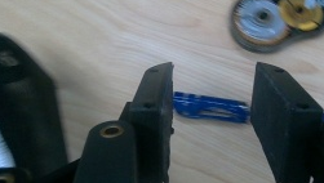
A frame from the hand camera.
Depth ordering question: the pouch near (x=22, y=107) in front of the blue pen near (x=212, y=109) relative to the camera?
yes
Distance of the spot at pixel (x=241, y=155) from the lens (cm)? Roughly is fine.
approximately 17 cm
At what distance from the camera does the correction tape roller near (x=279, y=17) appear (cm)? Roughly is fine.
approximately 19 cm
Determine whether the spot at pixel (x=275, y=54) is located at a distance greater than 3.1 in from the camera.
yes
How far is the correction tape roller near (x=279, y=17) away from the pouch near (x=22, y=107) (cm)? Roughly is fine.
approximately 17 cm
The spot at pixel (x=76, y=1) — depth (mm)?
approximately 243 mm
